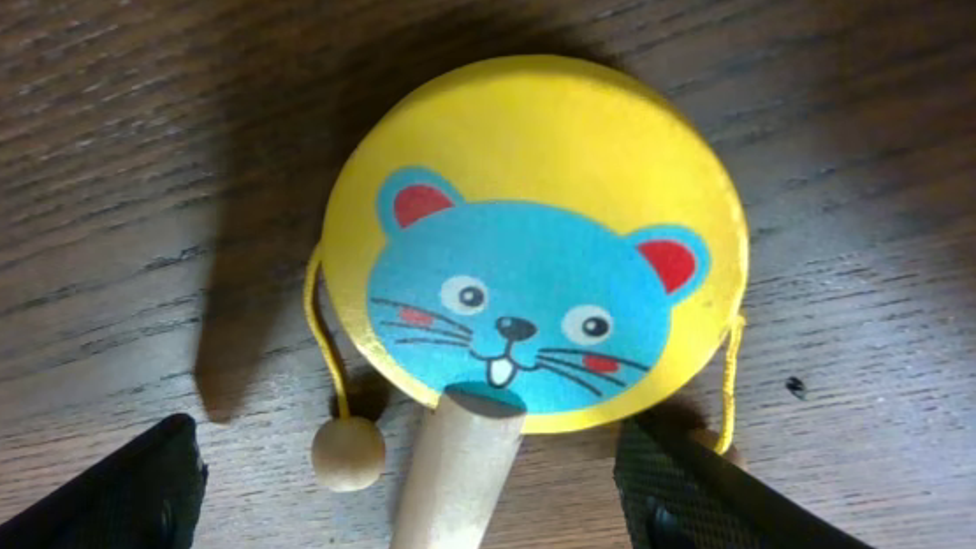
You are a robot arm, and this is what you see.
The yellow ball near (349, 447) is located 1.0 cm from the end effector's fingertips.
